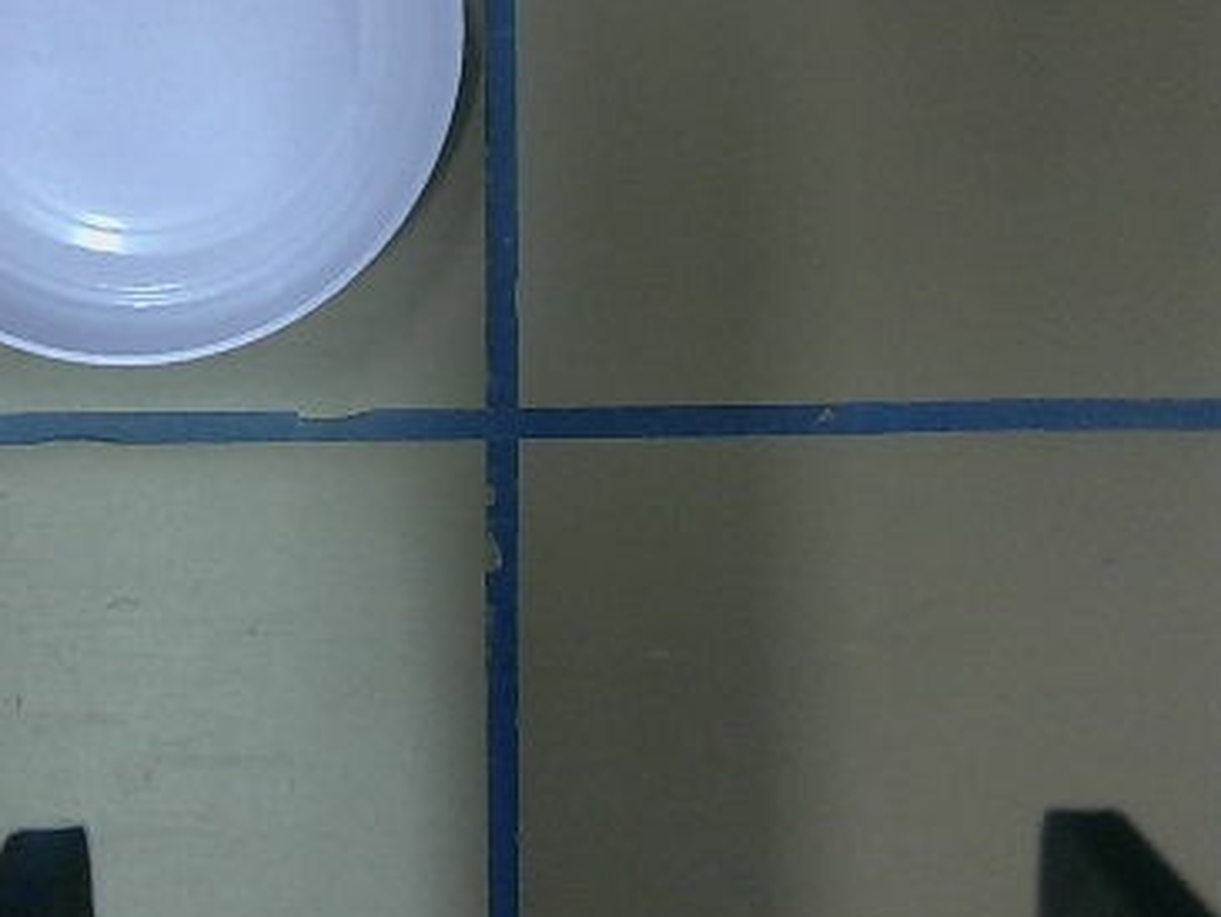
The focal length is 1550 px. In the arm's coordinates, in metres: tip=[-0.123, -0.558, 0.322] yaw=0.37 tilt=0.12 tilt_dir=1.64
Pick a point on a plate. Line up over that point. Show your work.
Plate: pixel (128, 8)
Where the gripper would land: (449, 483)
Gap right in the picture ≈ -0.097 m
Gap up in the picture ≈ 0.149 m
Picture right, in the arm's axes = (cos(yaw), sin(yaw)) = (cos(0.37), sin(0.37)) = (0.932, 0.362)
Picture up, in the arm's axes = (-sin(yaw), cos(yaw)) = (-0.362, 0.932)
Move = gap right · picture right + gap up · picture up = -0.097 · (0.932, 0.362) + 0.149 · (-0.362, 0.932) = (-0.144, 0.104) m
Goal = tip + move = (-0.123, -0.558) + (-0.144, 0.104) = (-0.267, -0.454) m
Distance to move = √((-0.144)² + 0.104²) = 0.178 m
Lined up before moving (within 0.02 m)? 0.178 ≥ 0.02, so no
